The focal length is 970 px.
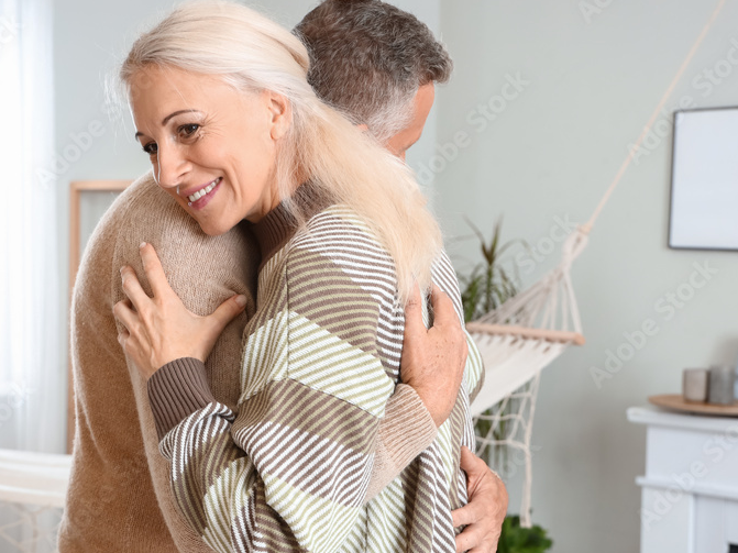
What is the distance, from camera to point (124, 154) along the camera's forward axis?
132 inches

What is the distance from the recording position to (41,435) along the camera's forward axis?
306 centimetres

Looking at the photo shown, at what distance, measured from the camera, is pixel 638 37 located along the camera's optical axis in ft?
9.78

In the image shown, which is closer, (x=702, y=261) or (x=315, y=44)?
(x=315, y=44)

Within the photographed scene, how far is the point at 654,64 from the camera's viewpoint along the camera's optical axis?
9.65 ft

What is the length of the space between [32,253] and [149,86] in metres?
2.34

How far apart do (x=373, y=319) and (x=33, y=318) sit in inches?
97.7

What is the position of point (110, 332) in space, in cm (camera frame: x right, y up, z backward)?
(-25, -6, -97)

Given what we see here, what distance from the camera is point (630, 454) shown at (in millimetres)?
2964

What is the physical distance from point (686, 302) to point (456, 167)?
0.95m

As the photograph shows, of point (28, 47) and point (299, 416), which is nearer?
point (299, 416)

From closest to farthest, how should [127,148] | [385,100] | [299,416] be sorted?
[299,416] < [385,100] < [127,148]

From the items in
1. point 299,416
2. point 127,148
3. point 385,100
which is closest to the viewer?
point 299,416

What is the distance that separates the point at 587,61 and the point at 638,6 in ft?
0.72

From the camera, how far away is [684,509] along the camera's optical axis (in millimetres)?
2603

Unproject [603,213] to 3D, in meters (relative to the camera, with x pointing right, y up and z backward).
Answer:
(0.73, 0.20, -3.04)

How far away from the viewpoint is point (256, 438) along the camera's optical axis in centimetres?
75

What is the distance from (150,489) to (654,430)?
6.45ft

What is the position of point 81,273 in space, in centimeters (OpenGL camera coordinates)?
(-30, 0, -101)

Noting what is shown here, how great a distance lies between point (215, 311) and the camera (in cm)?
91

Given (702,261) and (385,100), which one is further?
(702,261)

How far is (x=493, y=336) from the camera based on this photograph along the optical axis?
8.28 ft
